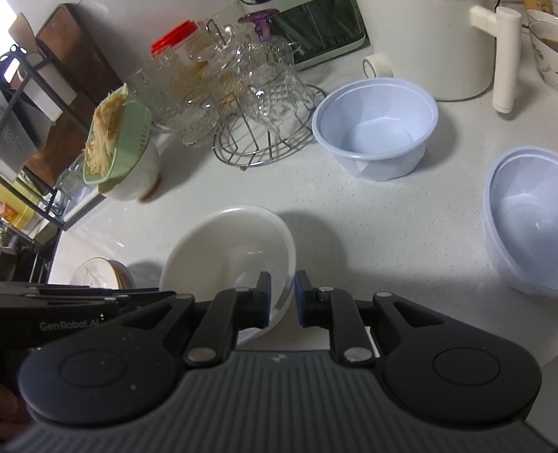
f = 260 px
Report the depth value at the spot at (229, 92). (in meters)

around 0.322 m

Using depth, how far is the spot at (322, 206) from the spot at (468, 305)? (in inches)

around 6.0 in

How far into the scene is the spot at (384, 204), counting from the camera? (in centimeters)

around 21.4 cm

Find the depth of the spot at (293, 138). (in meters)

around 0.293 m

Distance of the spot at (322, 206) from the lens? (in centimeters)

around 23.9 cm

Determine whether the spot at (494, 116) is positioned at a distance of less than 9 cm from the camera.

no

